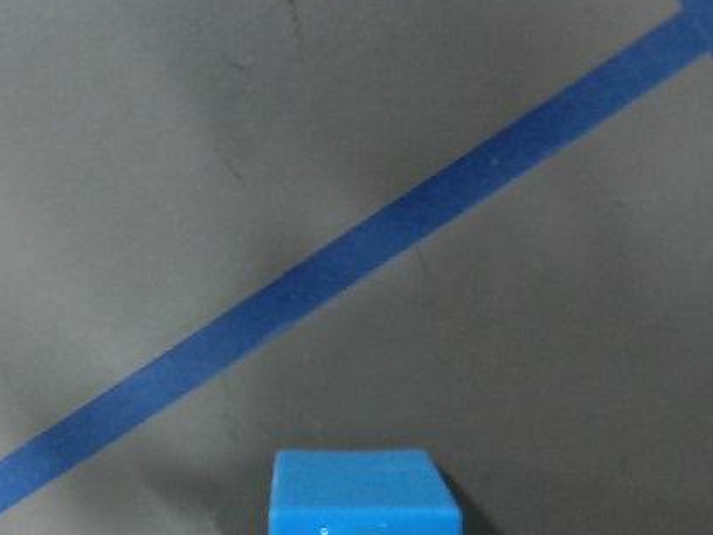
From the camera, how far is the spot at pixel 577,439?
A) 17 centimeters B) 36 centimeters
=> A
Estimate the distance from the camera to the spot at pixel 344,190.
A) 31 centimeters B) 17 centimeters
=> B
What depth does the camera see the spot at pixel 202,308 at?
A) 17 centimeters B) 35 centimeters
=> A
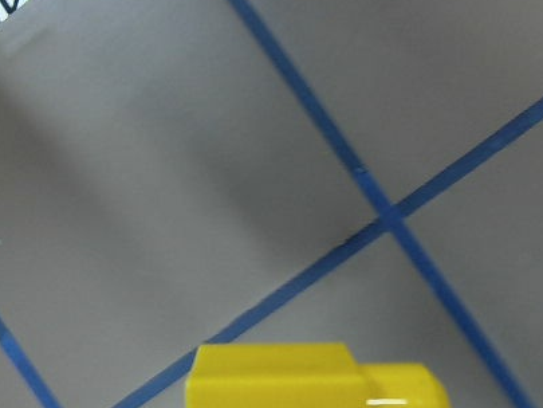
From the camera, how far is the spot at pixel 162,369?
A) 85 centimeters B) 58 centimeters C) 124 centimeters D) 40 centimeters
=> D
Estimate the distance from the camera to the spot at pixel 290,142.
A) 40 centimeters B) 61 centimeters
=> A
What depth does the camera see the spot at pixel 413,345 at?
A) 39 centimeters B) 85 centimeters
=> A
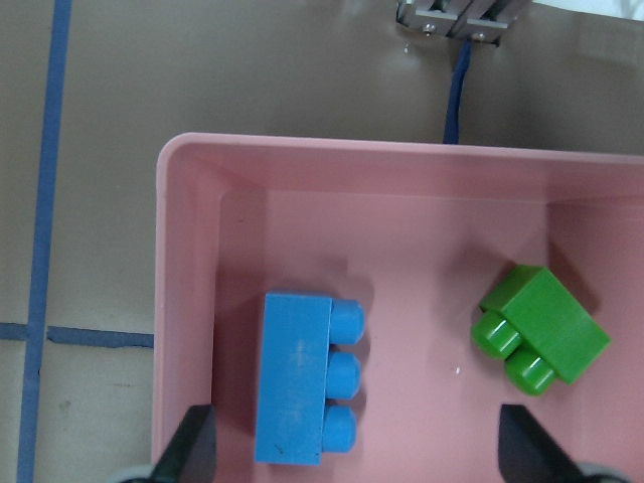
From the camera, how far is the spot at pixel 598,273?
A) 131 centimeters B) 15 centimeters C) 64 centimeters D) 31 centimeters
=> D
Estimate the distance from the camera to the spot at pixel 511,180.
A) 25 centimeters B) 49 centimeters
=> A
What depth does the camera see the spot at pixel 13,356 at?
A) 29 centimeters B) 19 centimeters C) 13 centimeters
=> A
